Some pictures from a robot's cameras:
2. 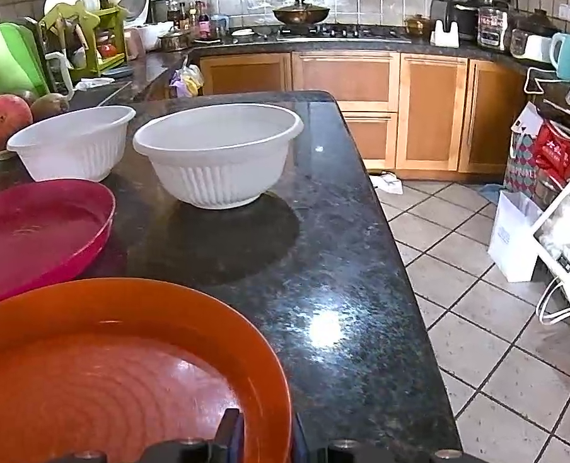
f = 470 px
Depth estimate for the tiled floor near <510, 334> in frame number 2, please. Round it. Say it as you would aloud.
five feet
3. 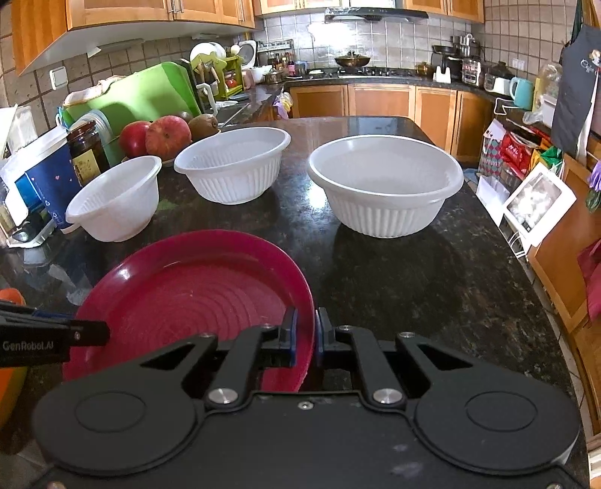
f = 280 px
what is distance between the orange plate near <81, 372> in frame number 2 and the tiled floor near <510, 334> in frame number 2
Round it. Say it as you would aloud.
six feet
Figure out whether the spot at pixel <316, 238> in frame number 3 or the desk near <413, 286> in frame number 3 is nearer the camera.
the desk near <413, 286> in frame number 3
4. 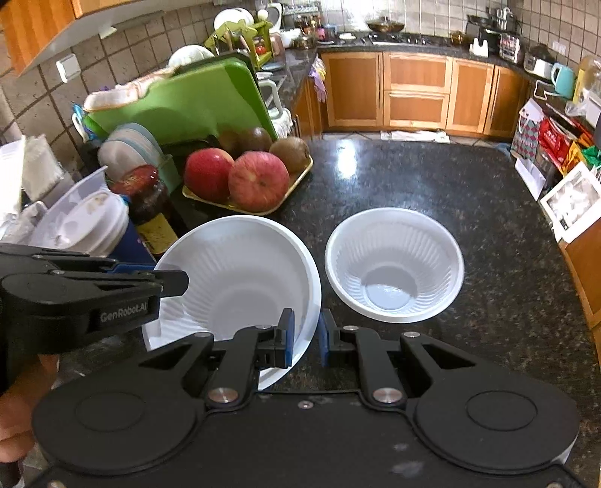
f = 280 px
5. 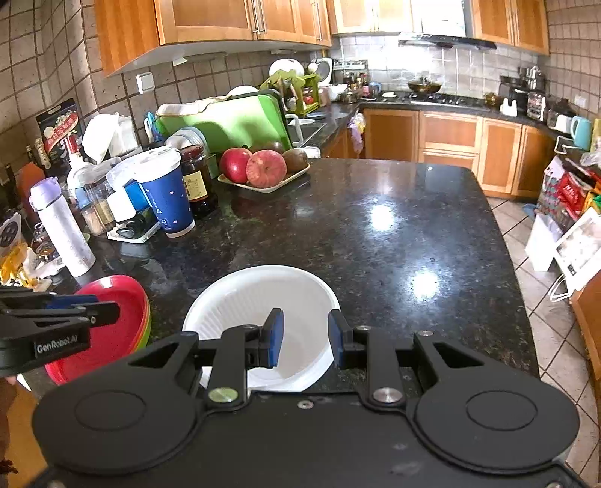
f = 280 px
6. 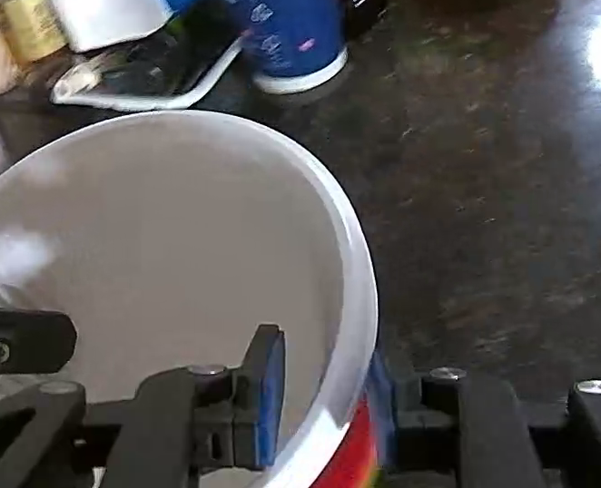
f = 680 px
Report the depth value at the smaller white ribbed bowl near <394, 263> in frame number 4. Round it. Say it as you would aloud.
one foot
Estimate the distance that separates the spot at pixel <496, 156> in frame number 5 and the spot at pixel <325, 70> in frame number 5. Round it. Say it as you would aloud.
six feet
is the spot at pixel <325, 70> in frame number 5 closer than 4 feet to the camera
nope
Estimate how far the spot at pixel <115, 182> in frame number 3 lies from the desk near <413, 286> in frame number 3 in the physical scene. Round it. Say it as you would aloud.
one foot
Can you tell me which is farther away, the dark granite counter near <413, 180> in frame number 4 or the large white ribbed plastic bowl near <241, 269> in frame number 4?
the dark granite counter
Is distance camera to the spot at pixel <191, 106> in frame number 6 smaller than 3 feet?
yep
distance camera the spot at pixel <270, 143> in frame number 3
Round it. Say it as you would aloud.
one foot
